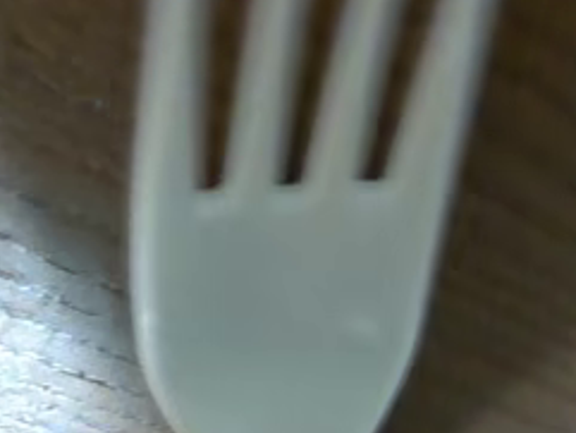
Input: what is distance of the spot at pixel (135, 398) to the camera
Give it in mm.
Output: Looks like 83 mm.
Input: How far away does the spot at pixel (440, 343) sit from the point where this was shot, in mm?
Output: 78 mm.
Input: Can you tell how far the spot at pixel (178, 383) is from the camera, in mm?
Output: Looks like 77 mm.
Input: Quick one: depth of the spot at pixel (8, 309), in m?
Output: Somewhere near 0.075 m.
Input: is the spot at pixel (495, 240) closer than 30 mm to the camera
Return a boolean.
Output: False
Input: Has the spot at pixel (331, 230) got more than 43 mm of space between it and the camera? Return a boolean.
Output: True
